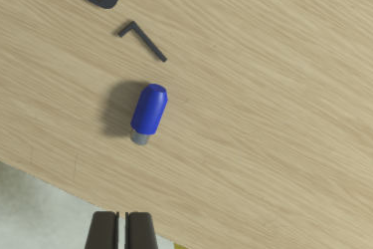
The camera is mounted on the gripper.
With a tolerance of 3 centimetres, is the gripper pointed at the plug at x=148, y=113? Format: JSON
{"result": false}

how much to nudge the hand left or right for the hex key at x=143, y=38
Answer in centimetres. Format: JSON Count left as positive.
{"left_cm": -1.3}

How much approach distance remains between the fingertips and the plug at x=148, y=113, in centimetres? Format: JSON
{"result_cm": 20.9}

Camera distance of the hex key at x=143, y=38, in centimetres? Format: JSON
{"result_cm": 32.8}

